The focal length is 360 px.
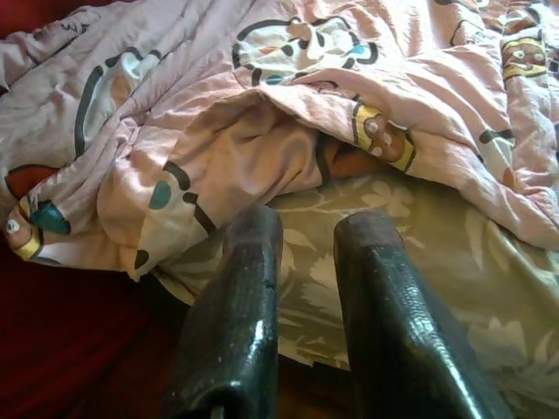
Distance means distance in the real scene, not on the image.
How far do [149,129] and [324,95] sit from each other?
0.210 m

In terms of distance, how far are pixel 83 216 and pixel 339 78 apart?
1.025 feet

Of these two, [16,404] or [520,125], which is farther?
[16,404]

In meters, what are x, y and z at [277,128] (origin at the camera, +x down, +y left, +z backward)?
(-0.077, 0.004, -0.338)

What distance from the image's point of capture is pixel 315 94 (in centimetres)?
34.2

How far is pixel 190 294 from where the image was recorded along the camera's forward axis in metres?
0.480

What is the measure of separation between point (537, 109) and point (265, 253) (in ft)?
1.337

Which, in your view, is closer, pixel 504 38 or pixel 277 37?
pixel 504 38

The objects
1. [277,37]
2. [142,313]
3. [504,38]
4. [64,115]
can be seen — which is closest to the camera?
[64,115]

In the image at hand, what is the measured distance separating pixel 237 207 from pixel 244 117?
87 millimetres

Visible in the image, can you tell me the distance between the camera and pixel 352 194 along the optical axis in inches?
13.91

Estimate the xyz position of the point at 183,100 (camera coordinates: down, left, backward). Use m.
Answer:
(-0.133, 0.120, -0.430)

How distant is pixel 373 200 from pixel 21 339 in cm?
52.8

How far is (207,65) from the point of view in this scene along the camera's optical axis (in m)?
0.467

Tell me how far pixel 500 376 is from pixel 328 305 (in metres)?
0.175

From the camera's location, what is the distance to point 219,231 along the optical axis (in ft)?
1.172

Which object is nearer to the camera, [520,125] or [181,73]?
[520,125]

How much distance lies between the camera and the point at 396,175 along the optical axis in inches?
14.23

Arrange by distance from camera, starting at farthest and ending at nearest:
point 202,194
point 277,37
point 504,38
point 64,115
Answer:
point 277,37 → point 504,38 → point 64,115 → point 202,194

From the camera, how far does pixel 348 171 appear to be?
1.143 ft

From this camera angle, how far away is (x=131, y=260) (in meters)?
0.351

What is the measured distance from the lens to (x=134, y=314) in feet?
2.301

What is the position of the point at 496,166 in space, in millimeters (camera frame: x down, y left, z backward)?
(-41, -205, -332)
